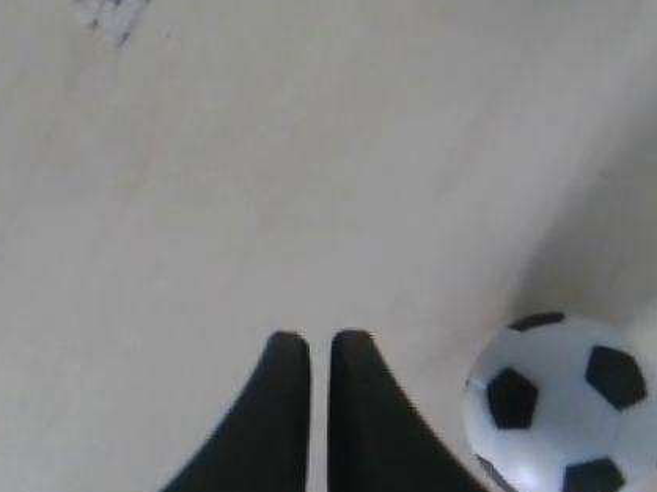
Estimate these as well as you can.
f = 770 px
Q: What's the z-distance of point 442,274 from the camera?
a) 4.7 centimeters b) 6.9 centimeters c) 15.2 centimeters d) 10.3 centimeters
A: c)
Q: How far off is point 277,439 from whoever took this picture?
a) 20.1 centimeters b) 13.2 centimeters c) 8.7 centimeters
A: c)
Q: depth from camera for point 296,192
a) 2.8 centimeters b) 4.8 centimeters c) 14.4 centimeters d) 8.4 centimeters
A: c)
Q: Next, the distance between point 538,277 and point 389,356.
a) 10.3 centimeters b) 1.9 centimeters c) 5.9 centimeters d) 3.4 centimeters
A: d)
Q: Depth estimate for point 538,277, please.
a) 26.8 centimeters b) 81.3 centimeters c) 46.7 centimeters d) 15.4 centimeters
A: d)
